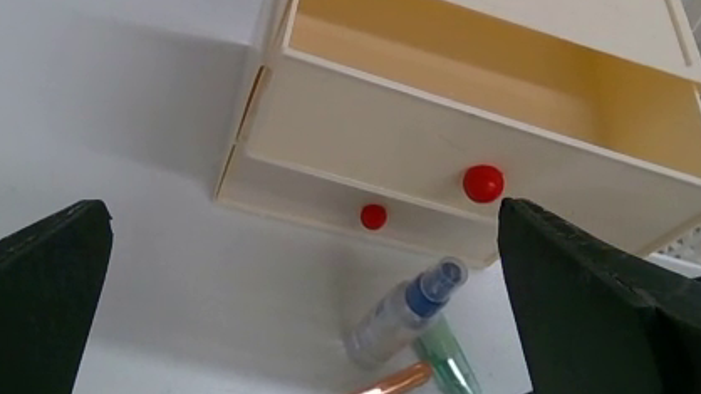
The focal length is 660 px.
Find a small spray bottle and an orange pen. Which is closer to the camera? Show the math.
Small spray bottle: pixel (408, 309), depth ≈ 38.6 cm
Orange pen: pixel (415, 376), depth ≈ 43.7 cm
Comparison: 38.6 < 43.7
Answer: small spray bottle
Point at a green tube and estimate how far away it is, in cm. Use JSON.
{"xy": [438, 346], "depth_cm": 47.0}
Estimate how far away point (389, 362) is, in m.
0.46
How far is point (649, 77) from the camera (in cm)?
37.5
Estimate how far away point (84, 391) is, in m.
0.39
